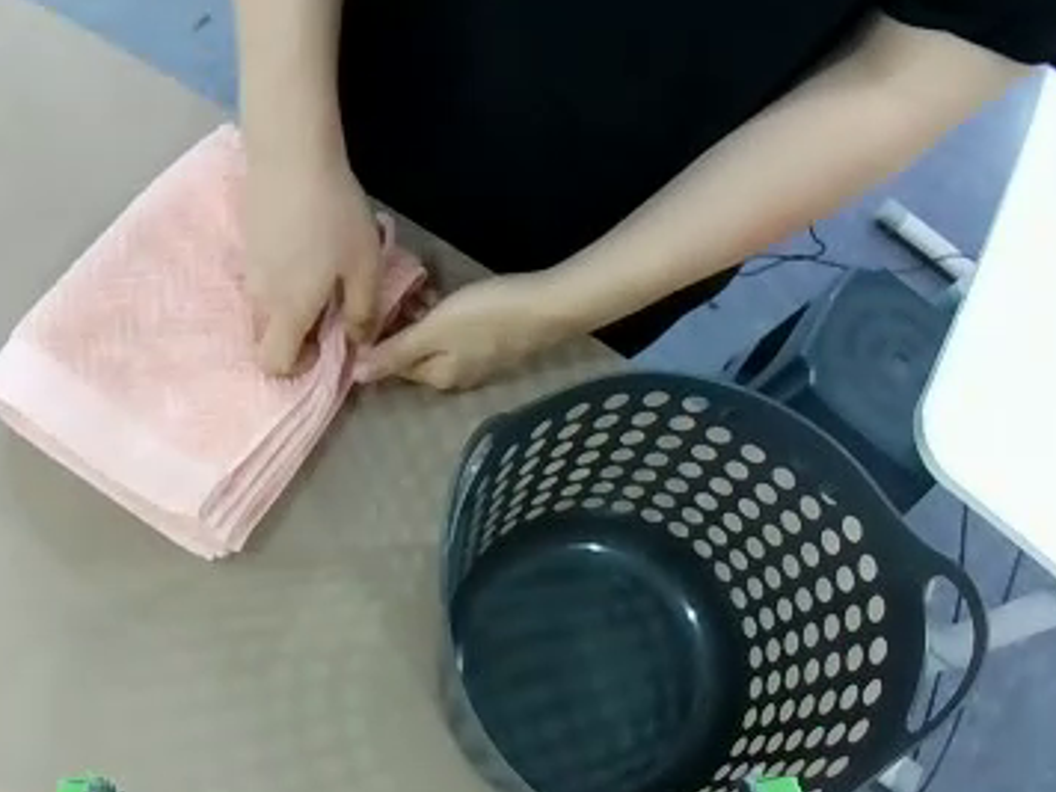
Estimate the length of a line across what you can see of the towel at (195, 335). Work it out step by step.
Real size ≈ 19.8 cm
Endpoints: (86, 250), (322, 434)
Size in pixels = sqrt((322 - 86)^2 + (434 - 250)^2) = 299 px
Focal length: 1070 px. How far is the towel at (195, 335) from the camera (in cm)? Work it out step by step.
Distance from the camera = focal length * real size / size in pixels = 1070 * 19.8 / 299 = 70.9 cm
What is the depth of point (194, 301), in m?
0.67
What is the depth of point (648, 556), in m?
0.69
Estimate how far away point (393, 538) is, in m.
0.70
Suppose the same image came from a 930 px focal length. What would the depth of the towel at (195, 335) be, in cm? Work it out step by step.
Distance from the camera = focal length * real size / size in pixels = 930 * 19.8 / 299 = 61.6 cm
